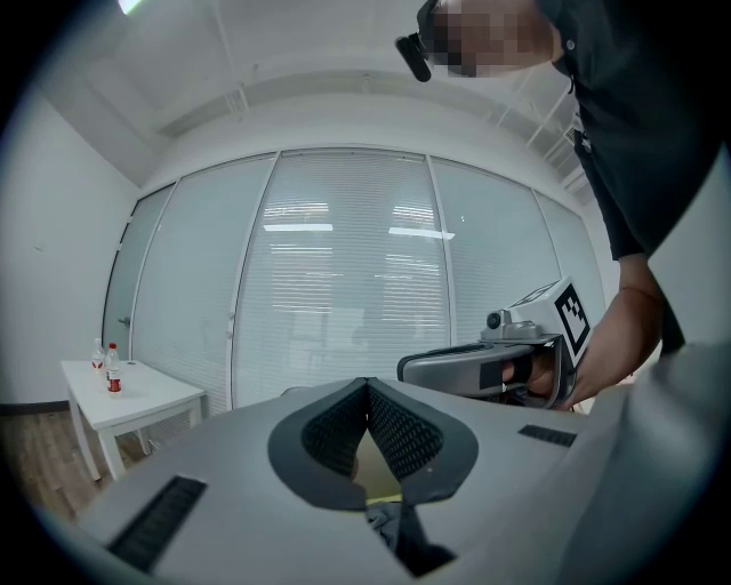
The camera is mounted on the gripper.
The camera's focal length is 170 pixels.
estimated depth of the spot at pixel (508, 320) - 149 mm.
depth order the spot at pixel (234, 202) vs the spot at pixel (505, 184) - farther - The spot at pixel (505, 184).
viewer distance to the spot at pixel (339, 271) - 840 mm.
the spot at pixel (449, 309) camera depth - 819 mm.
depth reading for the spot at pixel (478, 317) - 821 mm.
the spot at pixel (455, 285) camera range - 851 mm.
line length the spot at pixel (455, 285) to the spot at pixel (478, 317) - 214 mm.
